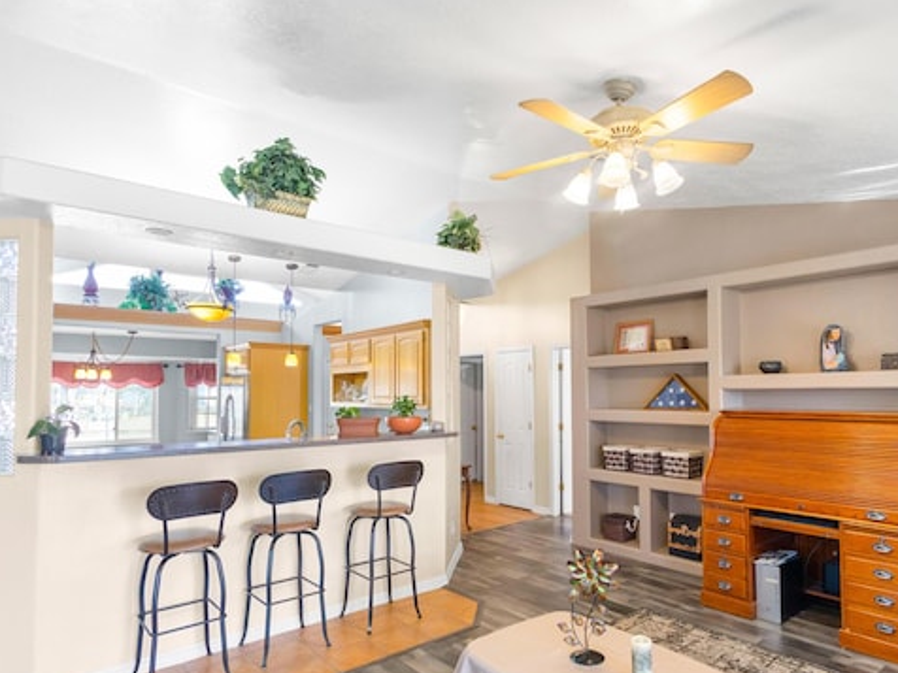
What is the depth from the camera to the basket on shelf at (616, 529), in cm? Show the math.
Opposite edges: (600, 527), (638, 527)
Actual size across the line of sight ≈ 34.2 cm
Size in the image = 638 - 600 = 38 px
Focal length ≈ 580 px
Depth = focal length * actual size / size in the image = 580 * 34.2 / 38 = 522.0 cm
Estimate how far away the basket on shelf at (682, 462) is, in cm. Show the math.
Opposite edges: (661, 462), (703, 466)
Actual size across the line of sight ≈ 34.9 cm
Size in the image = sqrt((703 - 661)^2 + (466 - 462)^2) = 42 px
Depth = focal length * actual size / size in the image = 580 * 34.9 / 42 = 482.0 cm
